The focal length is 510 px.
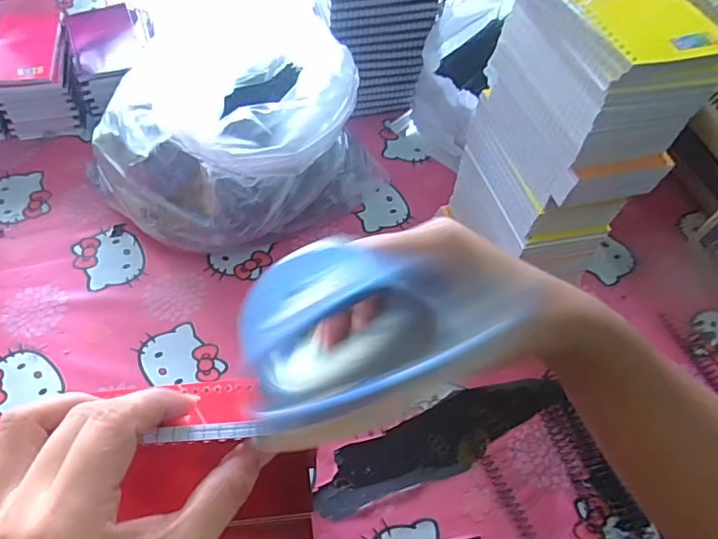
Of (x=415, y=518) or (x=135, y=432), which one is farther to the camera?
(x=415, y=518)

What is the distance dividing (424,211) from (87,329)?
40.9 centimetres

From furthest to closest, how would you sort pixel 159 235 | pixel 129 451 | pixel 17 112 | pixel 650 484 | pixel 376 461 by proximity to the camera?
pixel 17 112
pixel 159 235
pixel 376 461
pixel 650 484
pixel 129 451

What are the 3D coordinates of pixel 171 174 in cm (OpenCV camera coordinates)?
(-18.0, -8.9, 48.0)

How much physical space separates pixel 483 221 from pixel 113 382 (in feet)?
1.295

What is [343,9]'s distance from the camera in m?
0.594

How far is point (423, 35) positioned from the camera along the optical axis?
640 mm

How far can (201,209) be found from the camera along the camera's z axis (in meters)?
0.491

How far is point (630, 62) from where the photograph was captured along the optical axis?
1.072 feet

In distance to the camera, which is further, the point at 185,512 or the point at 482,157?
the point at 482,157

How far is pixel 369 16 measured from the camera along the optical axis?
2.002 ft

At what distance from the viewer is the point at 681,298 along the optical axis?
0.591 metres

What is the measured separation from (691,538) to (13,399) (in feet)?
1.801

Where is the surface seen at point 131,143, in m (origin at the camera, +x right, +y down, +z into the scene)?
(-0.212, -0.115, 0.465)

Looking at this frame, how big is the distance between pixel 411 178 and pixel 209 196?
11.08 inches

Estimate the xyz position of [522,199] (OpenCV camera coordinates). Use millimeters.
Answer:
(133, -55, 445)

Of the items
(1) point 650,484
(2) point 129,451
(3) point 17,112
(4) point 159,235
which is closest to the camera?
(2) point 129,451

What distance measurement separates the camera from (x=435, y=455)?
46.4cm

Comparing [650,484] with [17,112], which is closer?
[650,484]

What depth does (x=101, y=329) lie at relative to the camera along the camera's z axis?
19.93 inches

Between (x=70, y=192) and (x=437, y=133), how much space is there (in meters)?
0.464

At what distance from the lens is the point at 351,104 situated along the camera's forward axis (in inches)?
20.78

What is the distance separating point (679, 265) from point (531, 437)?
0.274 m
